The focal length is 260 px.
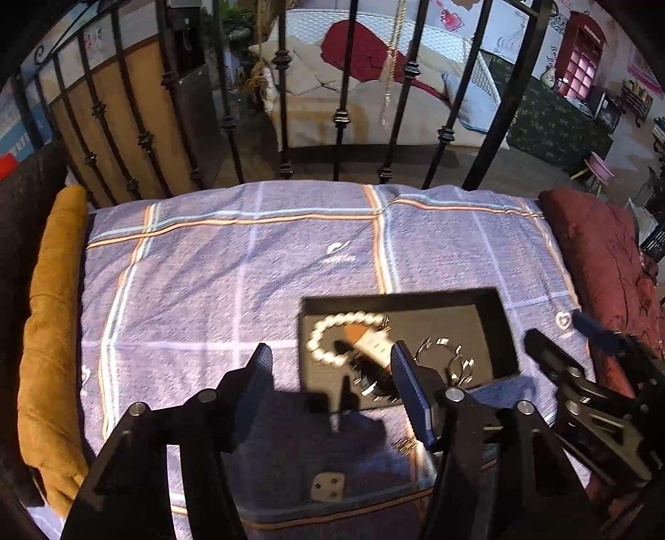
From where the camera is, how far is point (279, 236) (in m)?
0.28

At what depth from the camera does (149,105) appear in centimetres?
34.5

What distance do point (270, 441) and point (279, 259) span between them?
181 mm

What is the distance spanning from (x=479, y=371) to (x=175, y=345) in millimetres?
310

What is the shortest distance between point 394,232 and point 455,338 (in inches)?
5.57

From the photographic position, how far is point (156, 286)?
0.24 meters

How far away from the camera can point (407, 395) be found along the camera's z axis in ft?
0.28

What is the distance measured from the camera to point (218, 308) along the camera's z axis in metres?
0.23

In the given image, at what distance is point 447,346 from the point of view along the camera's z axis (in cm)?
23.7

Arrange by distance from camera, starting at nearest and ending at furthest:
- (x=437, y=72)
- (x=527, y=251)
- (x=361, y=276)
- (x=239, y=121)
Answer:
(x=361, y=276)
(x=527, y=251)
(x=437, y=72)
(x=239, y=121)

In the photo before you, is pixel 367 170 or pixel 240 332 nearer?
pixel 240 332

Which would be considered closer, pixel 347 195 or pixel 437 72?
pixel 347 195

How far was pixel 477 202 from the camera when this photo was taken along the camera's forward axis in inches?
13.78

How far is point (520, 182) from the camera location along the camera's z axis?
1.35 meters

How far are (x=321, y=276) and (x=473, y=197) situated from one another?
28.9cm

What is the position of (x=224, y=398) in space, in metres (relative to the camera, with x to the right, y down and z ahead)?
(-0.035, 0.039, 0.072)

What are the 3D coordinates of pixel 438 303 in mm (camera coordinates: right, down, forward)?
(109, 24, 245)

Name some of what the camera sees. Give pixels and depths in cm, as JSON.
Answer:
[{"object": "black tray", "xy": [504, 327], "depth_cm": 21.3}]
